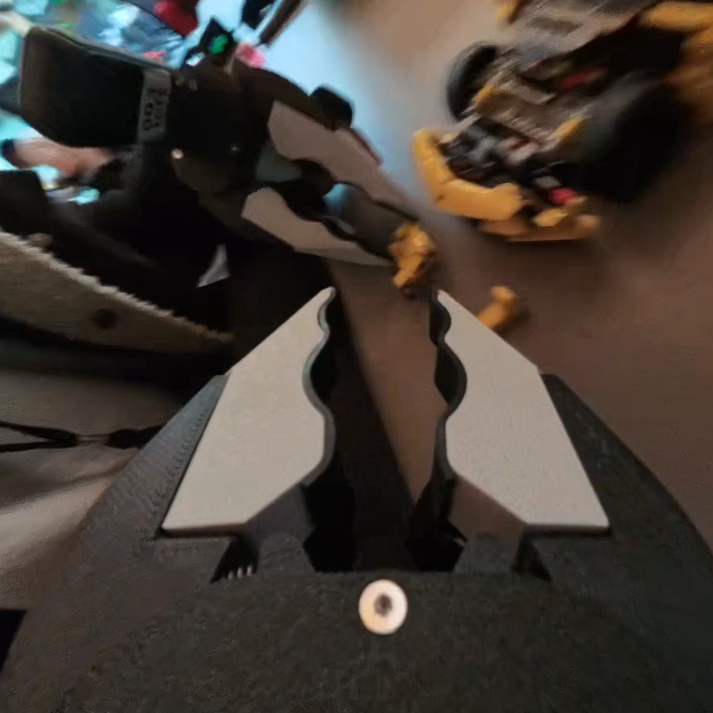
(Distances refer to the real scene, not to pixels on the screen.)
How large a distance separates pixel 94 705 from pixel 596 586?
62mm

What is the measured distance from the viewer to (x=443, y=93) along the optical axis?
0.268 meters

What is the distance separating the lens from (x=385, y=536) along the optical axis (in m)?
0.173

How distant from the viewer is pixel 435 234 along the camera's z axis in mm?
230

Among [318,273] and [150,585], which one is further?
[318,273]

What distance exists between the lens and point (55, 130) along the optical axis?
175 millimetres

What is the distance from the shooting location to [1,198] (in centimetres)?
27.0

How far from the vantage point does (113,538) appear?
0.066m

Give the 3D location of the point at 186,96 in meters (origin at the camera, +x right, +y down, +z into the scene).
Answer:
(-0.098, -0.154, 0.234)

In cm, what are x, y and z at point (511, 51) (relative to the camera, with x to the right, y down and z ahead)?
(8.1, -15.7, 18.7)

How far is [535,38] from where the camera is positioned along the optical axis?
0.155m

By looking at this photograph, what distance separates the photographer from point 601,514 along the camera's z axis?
6.2 centimetres

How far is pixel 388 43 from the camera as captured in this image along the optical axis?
0.351m

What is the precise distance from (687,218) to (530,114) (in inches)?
3.36

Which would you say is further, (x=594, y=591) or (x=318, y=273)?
(x=318, y=273)

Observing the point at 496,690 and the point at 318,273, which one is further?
the point at 318,273

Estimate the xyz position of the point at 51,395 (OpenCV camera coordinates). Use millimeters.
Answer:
(-200, 24, 286)

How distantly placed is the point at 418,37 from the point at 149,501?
396mm

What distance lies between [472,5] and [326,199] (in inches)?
7.18

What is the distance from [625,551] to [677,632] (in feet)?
0.034

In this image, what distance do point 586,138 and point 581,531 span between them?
14.1cm
